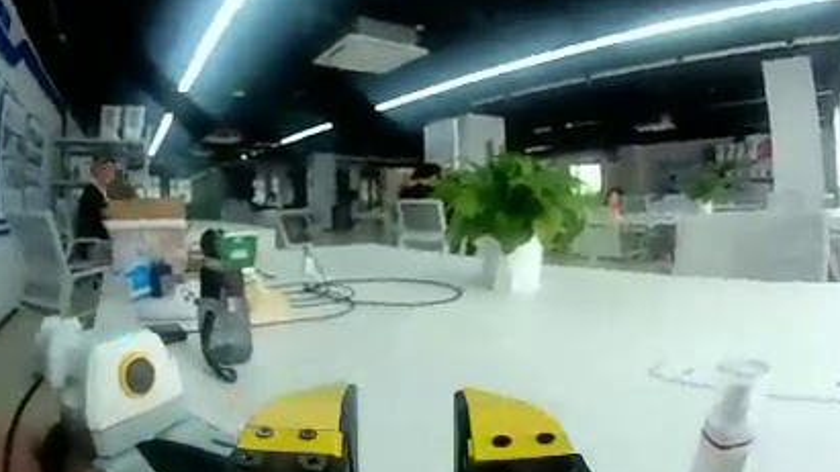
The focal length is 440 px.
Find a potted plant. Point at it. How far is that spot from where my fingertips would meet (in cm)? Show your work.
Where the fingertips would meet: pixel (456, 360), depth ≈ 12.8 cm
Potted plant: pixel (507, 211), depth ≈ 89.8 cm
Ahead = object depth - fingertip depth = 89.8 - 12.8 = 77.0 cm
Right of the fingertips ≈ 17.2 cm
Down from the fingertips ≈ 0.3 cm
Total distance = sqrt(ahead^2 + right^2 + down^2) = sqrt(77.0^2 + 17.2^2 + 0.3^2) = 78.9 cm
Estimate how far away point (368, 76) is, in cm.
490.4
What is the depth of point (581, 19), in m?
3.551
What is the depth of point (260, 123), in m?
5.539
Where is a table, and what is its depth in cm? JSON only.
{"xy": [565, 354], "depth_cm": 54.4}
